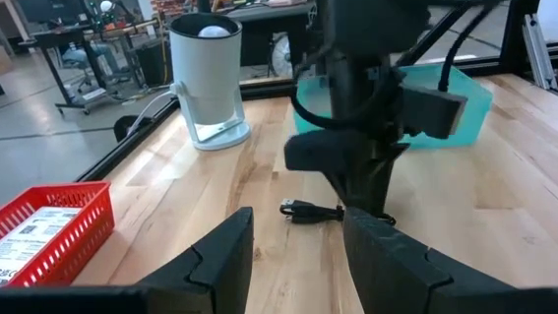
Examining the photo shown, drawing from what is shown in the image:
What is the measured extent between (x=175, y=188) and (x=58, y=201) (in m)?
0.176

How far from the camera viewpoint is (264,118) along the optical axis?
0.819 meters

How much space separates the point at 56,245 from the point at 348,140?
35.0cm

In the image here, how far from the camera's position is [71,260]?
38.0 centimetres

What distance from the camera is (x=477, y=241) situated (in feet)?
1.195

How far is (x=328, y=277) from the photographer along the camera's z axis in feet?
1.143

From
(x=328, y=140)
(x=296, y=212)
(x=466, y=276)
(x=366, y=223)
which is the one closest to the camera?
(x=466, y=276)

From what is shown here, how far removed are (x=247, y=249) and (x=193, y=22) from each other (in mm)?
572

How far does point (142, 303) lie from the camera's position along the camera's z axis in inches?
1.33

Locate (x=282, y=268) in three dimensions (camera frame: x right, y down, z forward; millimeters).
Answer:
(4, 130, 368)

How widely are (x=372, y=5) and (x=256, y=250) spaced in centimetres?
29.4

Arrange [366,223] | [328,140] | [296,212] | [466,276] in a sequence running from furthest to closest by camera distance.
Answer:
[296,212], [328,140], [366,223], [466,276]

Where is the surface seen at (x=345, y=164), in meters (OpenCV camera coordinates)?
(0.061, 0.007, 0.294)

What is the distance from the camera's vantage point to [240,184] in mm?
540

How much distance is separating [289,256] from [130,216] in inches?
10.79

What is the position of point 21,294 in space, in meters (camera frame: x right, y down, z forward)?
(-0.028, 0.015, 0.033)

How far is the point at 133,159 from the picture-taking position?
0.694m

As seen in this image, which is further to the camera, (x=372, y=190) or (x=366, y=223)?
(x=372, y=190)

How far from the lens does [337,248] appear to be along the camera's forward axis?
1.260ft

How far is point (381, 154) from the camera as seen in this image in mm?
299

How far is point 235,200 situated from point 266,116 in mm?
371

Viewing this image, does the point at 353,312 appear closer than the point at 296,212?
Yes

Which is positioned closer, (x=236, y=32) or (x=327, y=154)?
(x=327, y=154)
